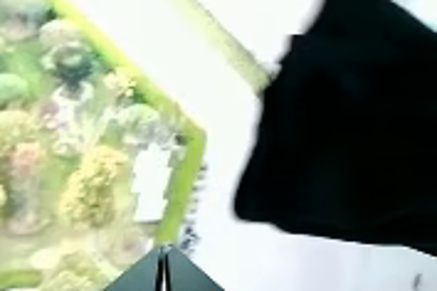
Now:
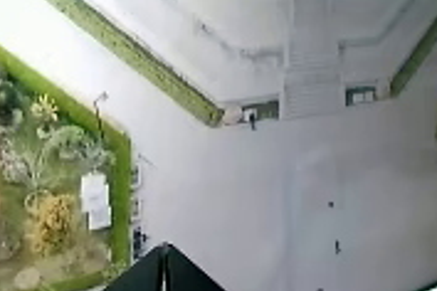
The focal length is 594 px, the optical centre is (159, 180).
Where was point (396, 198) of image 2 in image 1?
out of view
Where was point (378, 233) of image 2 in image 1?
out of view
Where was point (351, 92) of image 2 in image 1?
out of view
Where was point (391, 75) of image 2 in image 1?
out of view
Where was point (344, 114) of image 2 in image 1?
out of view
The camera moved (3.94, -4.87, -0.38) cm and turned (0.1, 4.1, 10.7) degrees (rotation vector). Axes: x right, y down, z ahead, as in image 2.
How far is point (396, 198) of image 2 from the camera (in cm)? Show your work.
Same point in image 1: out of view, so can't triangulate
Depth by eye ≈ 52.4 cm
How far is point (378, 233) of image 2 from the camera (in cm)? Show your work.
Same point in image 1: out of view, so can't triangulate
Depth by eye ≈ 52.1 cm
